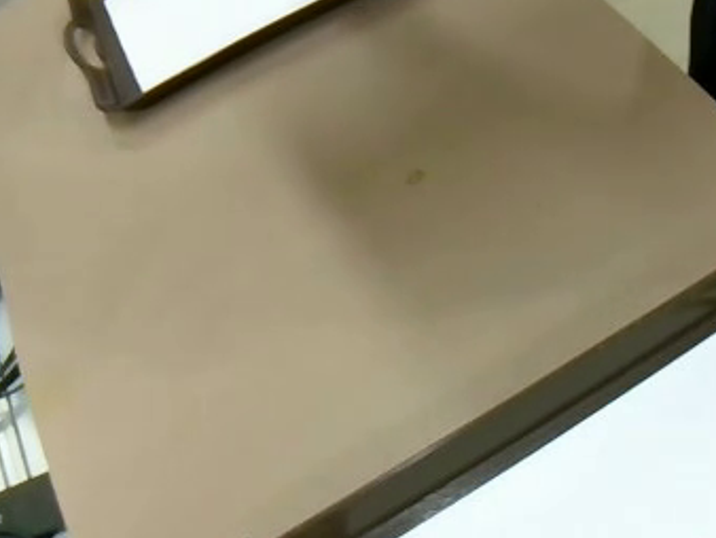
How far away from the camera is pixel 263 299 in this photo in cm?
56.8

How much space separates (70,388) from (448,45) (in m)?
0.428

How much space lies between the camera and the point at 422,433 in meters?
0.487

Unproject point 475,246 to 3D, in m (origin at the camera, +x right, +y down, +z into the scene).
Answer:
(0.084, -0.016, 0.546)

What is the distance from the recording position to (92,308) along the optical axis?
0.608m

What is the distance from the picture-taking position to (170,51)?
0.738m

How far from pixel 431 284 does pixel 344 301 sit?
0.064 meters

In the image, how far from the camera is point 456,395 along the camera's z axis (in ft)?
1.620

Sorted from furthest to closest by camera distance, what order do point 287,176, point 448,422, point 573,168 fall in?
point 287,176 → point 573,168 → point 448,422

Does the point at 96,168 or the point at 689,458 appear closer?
the point at 689,458

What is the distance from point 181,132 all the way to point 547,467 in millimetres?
439

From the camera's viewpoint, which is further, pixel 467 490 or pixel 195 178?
pixel 195 178

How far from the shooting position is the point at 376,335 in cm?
53.0

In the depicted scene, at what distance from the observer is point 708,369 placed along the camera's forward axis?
45.1 cm

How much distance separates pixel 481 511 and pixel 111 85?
54.5 centimetres

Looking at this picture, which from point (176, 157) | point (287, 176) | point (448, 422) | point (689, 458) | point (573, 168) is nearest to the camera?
point (689, 458)

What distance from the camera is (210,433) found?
525 mm

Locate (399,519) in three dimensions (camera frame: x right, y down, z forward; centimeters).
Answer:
(2.3, 15.5, 45.6)

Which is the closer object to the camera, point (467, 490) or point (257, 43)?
point (467, 490)

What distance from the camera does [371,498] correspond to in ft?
1.537

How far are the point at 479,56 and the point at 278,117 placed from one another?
181mm

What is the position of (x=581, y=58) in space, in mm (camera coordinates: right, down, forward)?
(185, -182, 614)

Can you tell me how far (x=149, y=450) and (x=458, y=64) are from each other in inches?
15.79
